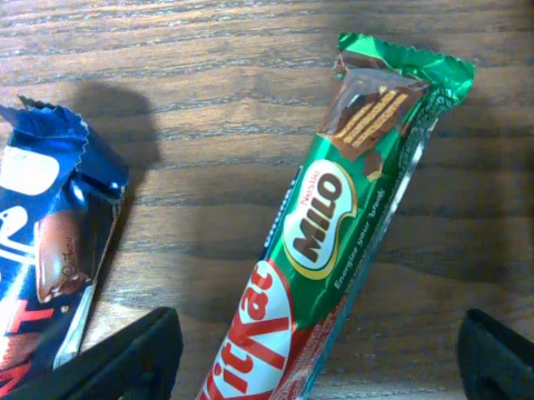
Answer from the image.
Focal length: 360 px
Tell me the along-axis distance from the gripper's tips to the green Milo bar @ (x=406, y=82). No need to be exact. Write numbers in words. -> one inch
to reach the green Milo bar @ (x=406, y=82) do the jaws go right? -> yes
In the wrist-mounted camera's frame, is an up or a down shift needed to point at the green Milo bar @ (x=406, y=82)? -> up
